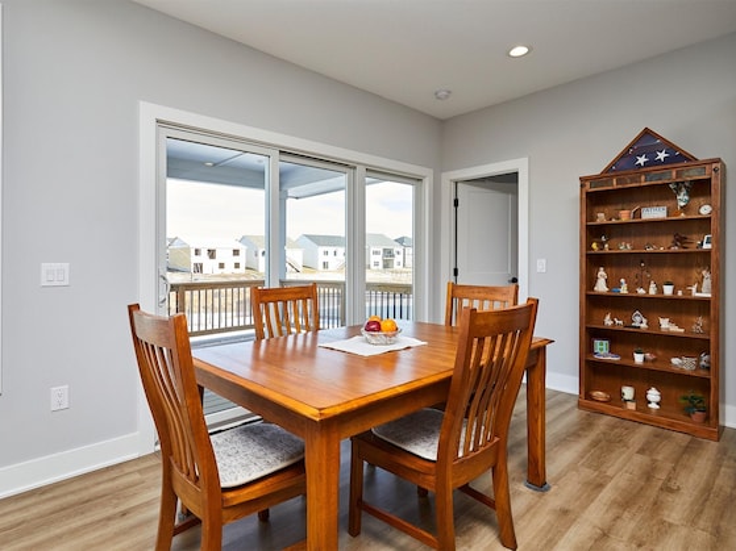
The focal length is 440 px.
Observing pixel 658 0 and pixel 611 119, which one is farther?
pixel 611 119

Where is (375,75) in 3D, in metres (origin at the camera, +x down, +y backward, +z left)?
(-1.63, -3.59, -0.06)

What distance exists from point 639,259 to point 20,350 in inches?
160

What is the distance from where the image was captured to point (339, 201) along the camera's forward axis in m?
3.89

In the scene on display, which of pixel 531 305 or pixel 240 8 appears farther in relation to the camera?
pixel 240 8

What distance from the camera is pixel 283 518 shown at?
1911mm

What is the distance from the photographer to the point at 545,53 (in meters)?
3.25

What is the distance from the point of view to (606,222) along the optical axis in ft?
11.1

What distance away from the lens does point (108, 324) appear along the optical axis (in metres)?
2.43

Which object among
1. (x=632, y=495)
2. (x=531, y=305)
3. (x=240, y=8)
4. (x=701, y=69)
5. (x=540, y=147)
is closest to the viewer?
(x=531, y=305)

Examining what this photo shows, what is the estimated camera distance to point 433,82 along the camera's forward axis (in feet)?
12.3

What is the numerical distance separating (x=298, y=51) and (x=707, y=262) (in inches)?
127

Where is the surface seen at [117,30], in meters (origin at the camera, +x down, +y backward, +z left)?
(-1.40, -2.45, 1.44)

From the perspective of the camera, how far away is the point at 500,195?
488 centimetres

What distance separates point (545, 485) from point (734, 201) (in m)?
2.33

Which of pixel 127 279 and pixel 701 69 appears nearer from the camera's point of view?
pixel 127 279

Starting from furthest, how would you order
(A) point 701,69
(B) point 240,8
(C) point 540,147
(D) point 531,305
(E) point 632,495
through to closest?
(C) point 540,147 → (A) point 701,69 → (B) point 240,8 → (E) point 632,495 → (D) point 531,305

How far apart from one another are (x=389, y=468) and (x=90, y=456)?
1762 millimetres

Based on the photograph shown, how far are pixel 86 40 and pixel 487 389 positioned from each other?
2693 millimetres

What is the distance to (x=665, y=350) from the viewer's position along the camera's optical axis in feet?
10.9

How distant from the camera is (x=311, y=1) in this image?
257cm

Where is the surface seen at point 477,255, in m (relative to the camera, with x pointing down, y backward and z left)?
(-0.21, -4.70, -1.15)

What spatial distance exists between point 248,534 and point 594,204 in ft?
11.0
